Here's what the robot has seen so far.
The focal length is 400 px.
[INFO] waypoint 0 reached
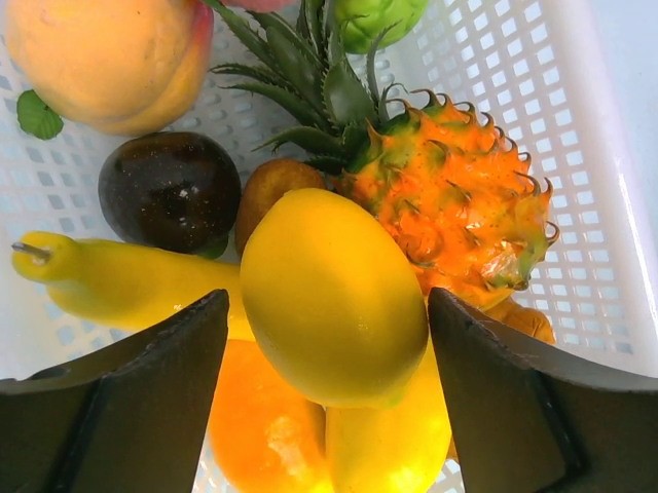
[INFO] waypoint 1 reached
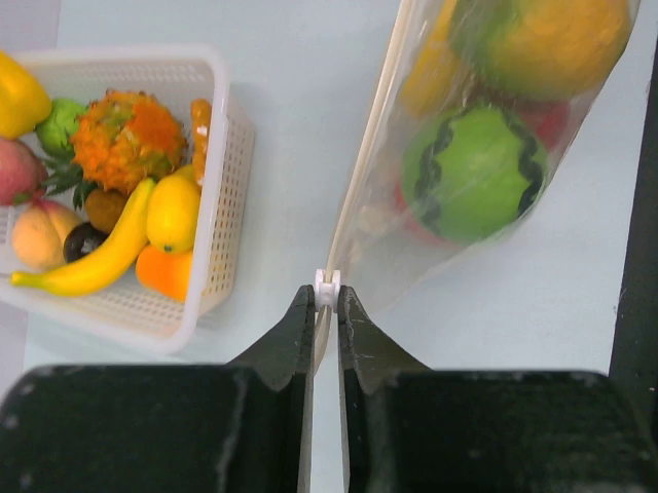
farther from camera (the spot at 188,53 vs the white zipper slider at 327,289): The spot at 188,53
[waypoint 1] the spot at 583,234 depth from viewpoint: 315 mm
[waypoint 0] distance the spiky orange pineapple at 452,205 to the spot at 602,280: 108 mm
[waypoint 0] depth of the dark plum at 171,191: 174 mm
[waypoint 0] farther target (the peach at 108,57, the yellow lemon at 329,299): The peach
